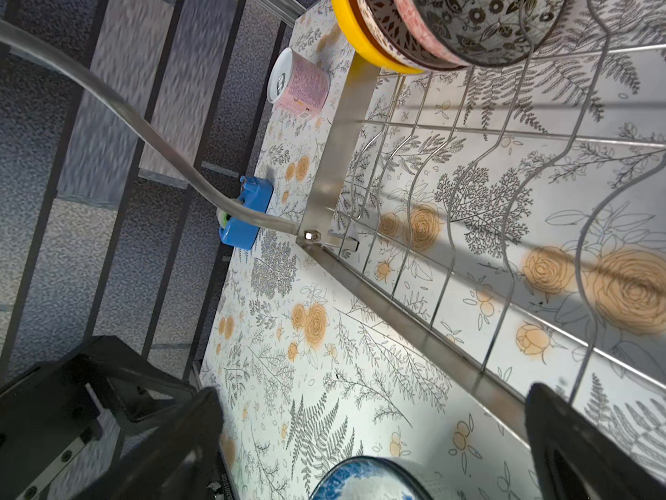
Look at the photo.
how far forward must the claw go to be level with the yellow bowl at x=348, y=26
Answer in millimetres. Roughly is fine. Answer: 181 mm.
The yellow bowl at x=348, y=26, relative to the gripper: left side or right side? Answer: Left.
